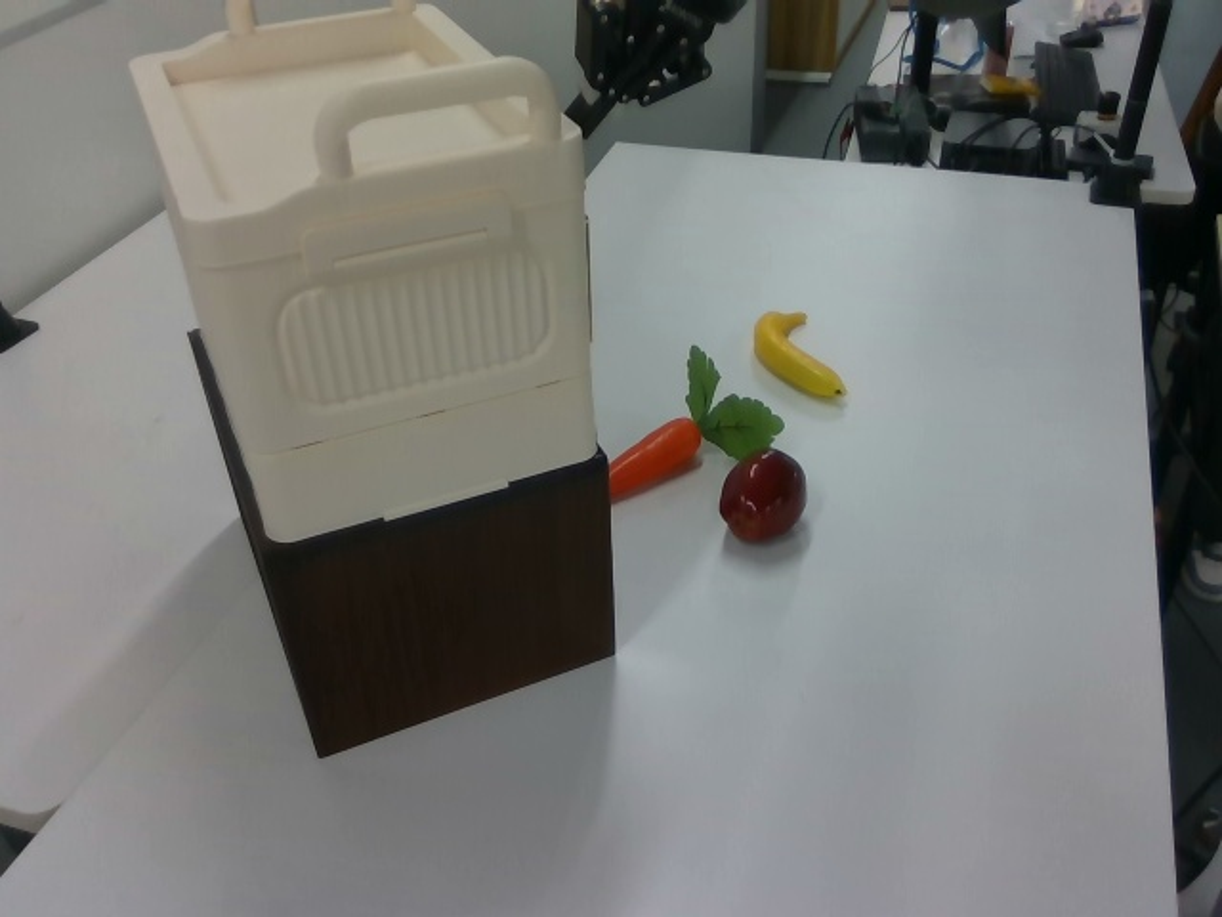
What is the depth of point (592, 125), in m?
0.859
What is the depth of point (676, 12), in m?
0.800
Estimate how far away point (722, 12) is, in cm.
78.1
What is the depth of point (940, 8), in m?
0.693
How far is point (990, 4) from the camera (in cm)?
68.7
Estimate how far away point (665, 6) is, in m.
0.792
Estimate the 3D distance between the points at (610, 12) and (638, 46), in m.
0.032
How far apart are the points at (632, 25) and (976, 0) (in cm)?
23.1
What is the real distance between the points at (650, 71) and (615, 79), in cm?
2.5
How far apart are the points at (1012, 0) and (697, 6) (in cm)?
20.1
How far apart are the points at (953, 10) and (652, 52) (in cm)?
21.7
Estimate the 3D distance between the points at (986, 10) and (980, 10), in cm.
0.4
